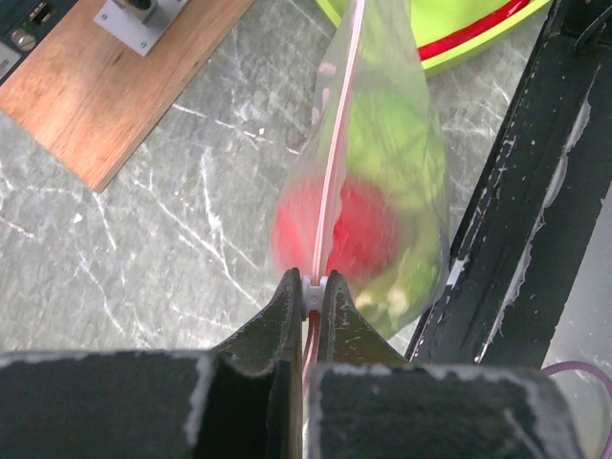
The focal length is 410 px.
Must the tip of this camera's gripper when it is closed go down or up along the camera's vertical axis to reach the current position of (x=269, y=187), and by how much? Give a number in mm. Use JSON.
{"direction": "up", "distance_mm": 67}

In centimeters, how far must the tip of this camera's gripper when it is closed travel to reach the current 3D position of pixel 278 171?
35.3

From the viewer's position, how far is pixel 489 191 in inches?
16.89

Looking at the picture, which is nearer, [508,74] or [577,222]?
[577,222]

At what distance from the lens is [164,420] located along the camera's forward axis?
3.2 centimetres

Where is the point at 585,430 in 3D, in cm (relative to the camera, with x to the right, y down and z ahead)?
(27.1, 19.5, 37.4)

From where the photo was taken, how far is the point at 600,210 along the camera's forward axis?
0.399 metres

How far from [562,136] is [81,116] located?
22.71 inches

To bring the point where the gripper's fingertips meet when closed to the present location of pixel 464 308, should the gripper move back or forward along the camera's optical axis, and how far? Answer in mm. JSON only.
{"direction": "forward", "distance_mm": 268}

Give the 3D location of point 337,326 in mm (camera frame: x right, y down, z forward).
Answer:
(7, 22, 92)

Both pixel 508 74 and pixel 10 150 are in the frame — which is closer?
pixel 508 74

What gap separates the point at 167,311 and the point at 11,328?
0.212m

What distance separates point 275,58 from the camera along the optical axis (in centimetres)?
51.3

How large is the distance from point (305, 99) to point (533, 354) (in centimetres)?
37.4

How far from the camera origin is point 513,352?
0.397 m

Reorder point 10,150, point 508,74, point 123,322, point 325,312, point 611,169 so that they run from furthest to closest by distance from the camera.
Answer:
1. point 10,150
2. point 123,322
3. point 508,74
4. point 611,169
5. point 325,312

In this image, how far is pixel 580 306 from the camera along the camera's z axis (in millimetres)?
390

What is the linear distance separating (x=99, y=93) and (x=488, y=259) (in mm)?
516

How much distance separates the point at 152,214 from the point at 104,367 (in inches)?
20.19

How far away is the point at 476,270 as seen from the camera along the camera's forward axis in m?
0.420

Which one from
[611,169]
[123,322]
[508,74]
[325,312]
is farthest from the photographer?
[123,322]

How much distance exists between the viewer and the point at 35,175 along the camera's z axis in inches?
22.29

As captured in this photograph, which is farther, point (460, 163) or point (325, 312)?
point (460, 163)

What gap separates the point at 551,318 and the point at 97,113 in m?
0.584

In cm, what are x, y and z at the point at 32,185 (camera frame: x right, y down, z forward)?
(-35.5, -5.7, 56.4)

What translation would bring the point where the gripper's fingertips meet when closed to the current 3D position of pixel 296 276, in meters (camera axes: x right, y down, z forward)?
(-0.008, -0.003, -0.018)

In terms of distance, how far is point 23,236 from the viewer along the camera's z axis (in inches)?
21.88
